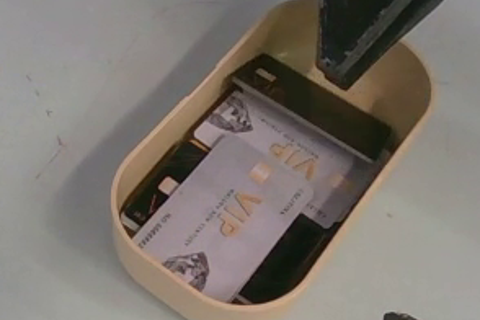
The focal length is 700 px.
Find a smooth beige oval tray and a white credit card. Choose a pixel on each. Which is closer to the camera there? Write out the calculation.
Smooth beige oval tray: at (391, 95), depth ~ 38.5 cm
White credit card: at (213, 234), depth ~ 33.7 cm
Depths: 33.7 < 38.5
Answer: white credit card
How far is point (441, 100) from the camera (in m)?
0.416
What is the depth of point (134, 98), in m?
0.396
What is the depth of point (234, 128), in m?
0.365
